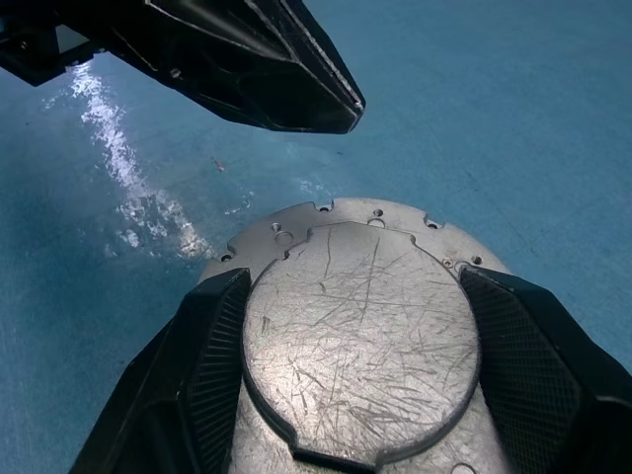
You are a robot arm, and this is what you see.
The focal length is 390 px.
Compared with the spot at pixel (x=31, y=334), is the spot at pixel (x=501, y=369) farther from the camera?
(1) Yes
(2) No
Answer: 2
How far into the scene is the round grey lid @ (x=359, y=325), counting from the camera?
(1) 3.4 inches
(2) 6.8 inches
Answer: 1
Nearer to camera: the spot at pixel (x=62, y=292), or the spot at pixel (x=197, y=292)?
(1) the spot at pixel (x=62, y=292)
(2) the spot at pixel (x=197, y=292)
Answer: 2
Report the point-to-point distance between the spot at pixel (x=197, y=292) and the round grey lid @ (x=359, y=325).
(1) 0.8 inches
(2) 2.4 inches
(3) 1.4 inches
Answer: 3
